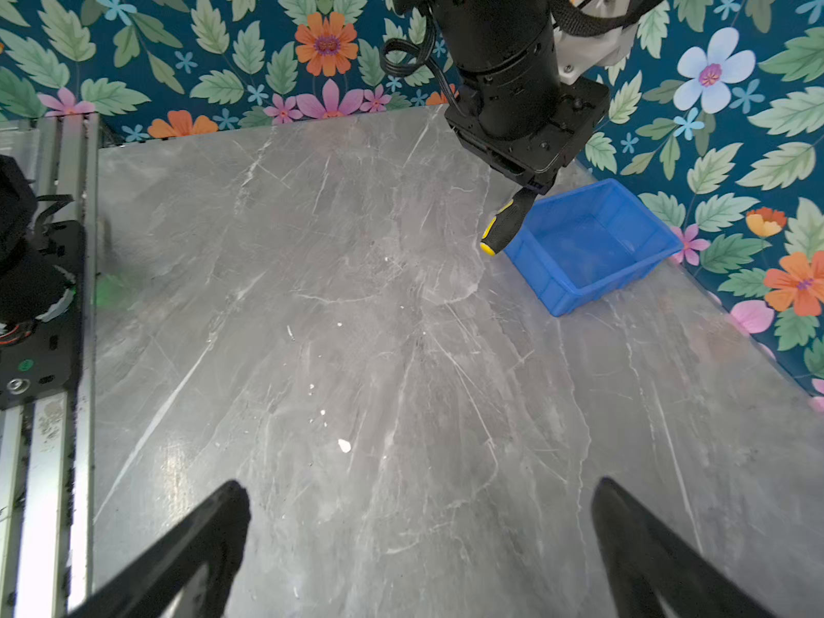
(1) Move the jaws to point at the black-and-yellow handle at x=506, y=224: how far each way? In inches, please. Digits only. Use signs: + is right and down.
Solution: (3.3, -0.4)
(2) Distance from the jaw tips to the black-and-yellow handle at x=506, y=224 along the approach axis? In inches, please. Digits only.
Solution: 8.7
